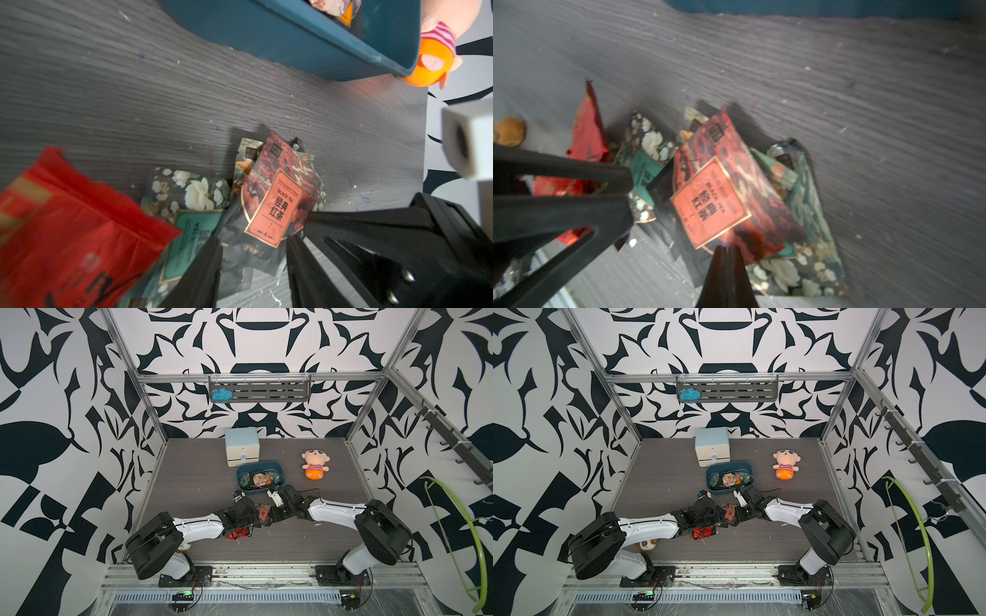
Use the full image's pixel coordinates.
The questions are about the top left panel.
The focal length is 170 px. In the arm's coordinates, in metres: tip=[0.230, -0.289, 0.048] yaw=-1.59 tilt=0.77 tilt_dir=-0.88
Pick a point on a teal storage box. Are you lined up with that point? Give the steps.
Teal storage box: pixel (280, 39)
Spot straight below the gripper: (231, 233)
Error right in the image ≈ 0.016 m
Error up in the image ≈ 0.109 m
Image right, in the arm's axes = (cos(yaw), sin(yaw)) = (cos(-1.59), sin(-1.59)) = (-0.019, -1.000)
Image up, in the arm's axes = (-sin(yaw), cos(yaw)) = (1.000, -0.019)
Move = error right × image right + error up × image up = 0.016 × (-0.019, -1.000) + 0.109 × (1.000, -0.019) = (0.109, -0.018) m
Target = tip + move = (0.230, -0.289) + (0.109, -0.018) = (0.339, -0.307) m
Length of the move = √(0.109² + (-0.018)²) = 0.110 m
Lined up (within 0.02 m)? 0.110 ≥ 0.02, so no
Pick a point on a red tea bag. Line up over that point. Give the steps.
Red tea bag: pixel (66, 226)
Spot straight below the gripper: (231, 233)
Error right in the image ≈ -0.073 m
Error up in the image ≈ 0.026 m
Image right, in the arm's axes = (cos(yaw), sin(yaw)) = (cos(-1.59), sin(-1.59)) = (-0.019, -1.000)
Image up, in the arm's axes = (-sin(yaw), cos(yaw)) = (1.000, -0.019)
Move = error right × image right + error up × image up = -0.073 × (-0.019, -1.000) + 0.026 × (1.000, -0.019) = (0.027, 0.073) m
Target = tip + move = (0.230, -0.289) + (0.027, 0.073) = (0.257, -0.216) m
Length of the move = √(0.027² + 0.073²) = 0.078 m
Lined up before moving (within 0.02 m)? 0.078 ≥ 0.02, so no
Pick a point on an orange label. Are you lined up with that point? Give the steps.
Orange label: pixel (274, 205)
Spot straight below the gripper: (231, 233)
Error right in the image ≈ 0.033 m
Error up in the image ≈ 0.013 m
Image right, in the arm's axes = (cos(yaw), sin(yaw)) = (cos(-1.59), sin(-1.59)) = (-0.019, -1.000)
Image up, in the arm's axes = (-sin(yaw), cos(yaw)) = (1.000, -0.019)
Move = error right × image right + error up × image up = 0.033 × (-0.019, -1.000) + 0.013 × (1.000, -0.019) = (0.012, -0.033) m
Target = tip + move = (0.230, -0.289) + (0.012, -0.033) = (0.242, -0.322) m
Length of the move = √(0.012² + (-0.033)²) = 0.035 m
Lined up (within 0.02 m)? 0.035 ≥ 0.02, so no
